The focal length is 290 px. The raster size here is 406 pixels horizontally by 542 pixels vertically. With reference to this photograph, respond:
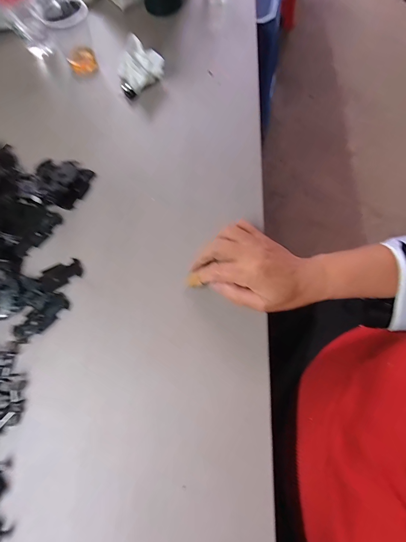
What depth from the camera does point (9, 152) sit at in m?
0.410

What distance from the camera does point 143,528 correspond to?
10.04 inches

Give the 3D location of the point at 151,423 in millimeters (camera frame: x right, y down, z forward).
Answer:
(-51, 153, 288)

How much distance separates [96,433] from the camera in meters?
0.285

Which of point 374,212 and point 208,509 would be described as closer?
point 208,509

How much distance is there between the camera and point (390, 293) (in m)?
0.310

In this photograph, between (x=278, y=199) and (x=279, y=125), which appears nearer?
(x=278, y=199)

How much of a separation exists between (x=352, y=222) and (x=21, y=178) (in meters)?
1.149

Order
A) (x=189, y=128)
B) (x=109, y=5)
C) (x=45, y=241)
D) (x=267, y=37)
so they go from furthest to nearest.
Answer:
1. (x=267, y=37)
2. (x=109, y=5)
3. (x=189, y=128)
4. (x=45, y=241)

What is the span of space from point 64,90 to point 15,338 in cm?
45.0

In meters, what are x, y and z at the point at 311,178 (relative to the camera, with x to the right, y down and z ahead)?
(0.495, -0.421, 1.310)

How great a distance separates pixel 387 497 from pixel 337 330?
23.8cm

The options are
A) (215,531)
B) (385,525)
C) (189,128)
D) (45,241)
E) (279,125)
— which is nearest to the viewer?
(385,525)

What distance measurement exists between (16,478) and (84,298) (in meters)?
0.180

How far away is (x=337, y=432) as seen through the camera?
275 mm

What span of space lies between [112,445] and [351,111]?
1.735 metres

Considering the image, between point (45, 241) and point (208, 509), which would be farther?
point (45, 241)

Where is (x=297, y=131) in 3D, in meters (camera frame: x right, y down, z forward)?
(0.476, -0.703, 1.449)

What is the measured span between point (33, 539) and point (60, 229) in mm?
313

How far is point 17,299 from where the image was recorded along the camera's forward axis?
0.328 metres

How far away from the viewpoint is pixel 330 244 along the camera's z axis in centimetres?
111.1

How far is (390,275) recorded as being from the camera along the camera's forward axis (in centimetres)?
30.3

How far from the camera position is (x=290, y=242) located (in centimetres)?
111.7
